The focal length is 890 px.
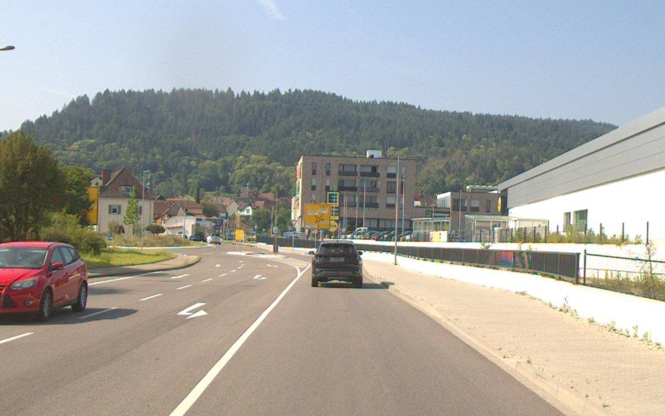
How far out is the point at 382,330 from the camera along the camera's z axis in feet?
54.7

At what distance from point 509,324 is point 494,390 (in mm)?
8103

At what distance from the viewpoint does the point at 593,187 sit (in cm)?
6129

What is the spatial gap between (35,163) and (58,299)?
2508 centimetres

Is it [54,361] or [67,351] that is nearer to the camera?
[54,361]

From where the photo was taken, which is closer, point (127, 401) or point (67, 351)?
point (127, 401)

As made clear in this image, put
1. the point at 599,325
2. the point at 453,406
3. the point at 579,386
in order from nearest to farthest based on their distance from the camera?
the point at 453,406
the point at 579,386
the point at 599,325

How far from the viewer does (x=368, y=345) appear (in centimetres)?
1388

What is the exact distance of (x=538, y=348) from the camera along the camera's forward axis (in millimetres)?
13399

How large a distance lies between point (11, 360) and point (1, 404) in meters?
3.36

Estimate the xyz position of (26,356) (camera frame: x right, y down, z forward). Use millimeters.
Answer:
(-4176, 1927, 12209)

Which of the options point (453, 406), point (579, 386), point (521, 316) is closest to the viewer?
point (453, 406)

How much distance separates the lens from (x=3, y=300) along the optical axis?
17.1 m

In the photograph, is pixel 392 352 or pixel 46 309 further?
pixel 46 309

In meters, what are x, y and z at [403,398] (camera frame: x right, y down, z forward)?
(0.73, 1.86, 9.09)

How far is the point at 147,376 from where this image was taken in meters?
10.5

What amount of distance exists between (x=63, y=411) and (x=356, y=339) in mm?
7250

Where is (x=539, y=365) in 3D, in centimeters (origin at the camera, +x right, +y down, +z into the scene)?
(257, 187, 1100)

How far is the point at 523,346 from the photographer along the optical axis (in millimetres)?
13830

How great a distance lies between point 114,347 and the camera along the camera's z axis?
526 inches

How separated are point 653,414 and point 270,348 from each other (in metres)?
6.95

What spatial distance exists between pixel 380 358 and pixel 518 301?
1297 cm

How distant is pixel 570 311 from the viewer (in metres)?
20.0
